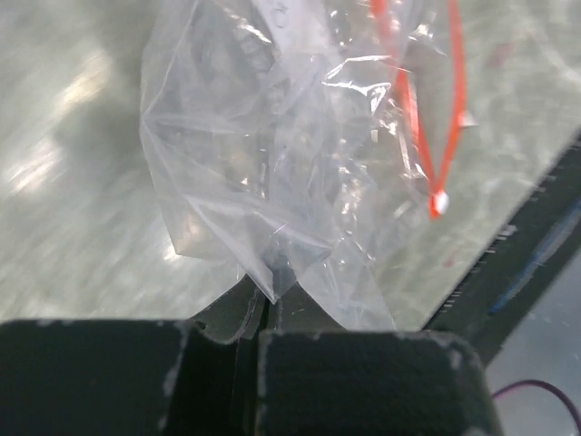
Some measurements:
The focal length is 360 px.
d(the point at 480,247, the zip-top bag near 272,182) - 0.23 meters.
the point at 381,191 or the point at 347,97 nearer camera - The point at 347,97.
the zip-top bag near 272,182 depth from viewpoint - 0.21 meters.
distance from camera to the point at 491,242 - 0.33 meters.
